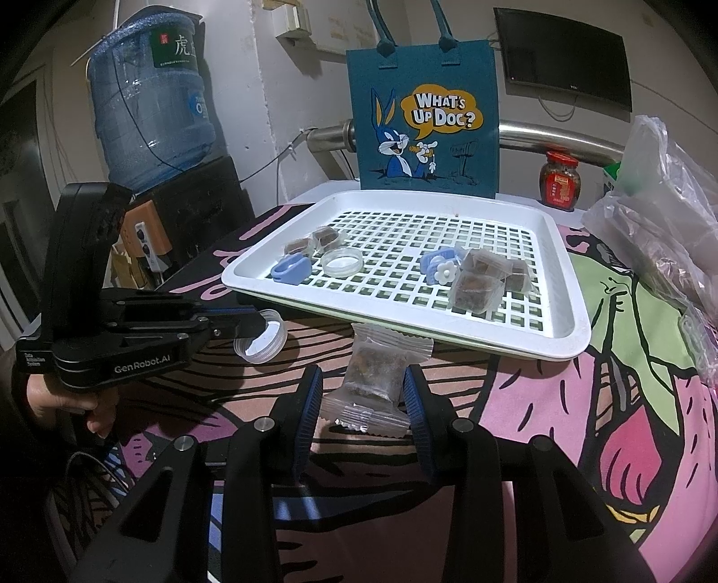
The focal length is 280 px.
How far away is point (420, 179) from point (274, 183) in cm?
31.8

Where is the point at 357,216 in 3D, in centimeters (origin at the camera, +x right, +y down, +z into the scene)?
(-0.5, -11.9, 37.7)

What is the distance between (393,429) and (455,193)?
0.43 meters

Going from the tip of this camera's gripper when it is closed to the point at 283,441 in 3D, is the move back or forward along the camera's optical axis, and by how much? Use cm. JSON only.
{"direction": "back", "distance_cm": 5.8}

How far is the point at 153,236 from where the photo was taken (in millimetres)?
384

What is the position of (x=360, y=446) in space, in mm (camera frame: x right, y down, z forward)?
(0, 82, 140)

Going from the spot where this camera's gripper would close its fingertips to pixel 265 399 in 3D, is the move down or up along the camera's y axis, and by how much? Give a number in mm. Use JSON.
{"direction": "down", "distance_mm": 31}

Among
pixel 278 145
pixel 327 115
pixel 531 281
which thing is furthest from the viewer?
pixel 327 115

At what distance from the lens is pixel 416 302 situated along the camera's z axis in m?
0.21

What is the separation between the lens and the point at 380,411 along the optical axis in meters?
0.12

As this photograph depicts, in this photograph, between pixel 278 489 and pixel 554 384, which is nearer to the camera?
pixel 278 489

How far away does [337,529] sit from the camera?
4.01 inches

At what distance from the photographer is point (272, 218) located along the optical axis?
1.498ft

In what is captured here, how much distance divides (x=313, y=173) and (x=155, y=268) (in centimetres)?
42.5

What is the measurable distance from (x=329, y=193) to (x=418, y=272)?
36.6 centimetres

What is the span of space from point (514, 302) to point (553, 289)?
0.139ft

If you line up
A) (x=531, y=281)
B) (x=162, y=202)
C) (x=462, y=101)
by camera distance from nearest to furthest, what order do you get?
(x=531, y=281)
(x=462, y=101)
(x=162, y=202)

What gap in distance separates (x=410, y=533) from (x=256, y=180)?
2.195 feet

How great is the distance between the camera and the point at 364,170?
48.5 centimetres

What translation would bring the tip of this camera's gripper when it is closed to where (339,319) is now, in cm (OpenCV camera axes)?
(-1.9, -2.1, 9.8)

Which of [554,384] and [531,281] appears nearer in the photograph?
[554,384]

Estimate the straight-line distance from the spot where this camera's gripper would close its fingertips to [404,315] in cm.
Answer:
5.3

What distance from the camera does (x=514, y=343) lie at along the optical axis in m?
0.14

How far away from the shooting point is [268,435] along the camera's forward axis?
70 millimetres

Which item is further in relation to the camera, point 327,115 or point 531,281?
point 327,115

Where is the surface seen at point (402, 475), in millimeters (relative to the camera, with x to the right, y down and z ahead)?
(22, 92, 123)

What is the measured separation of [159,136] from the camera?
0.33m
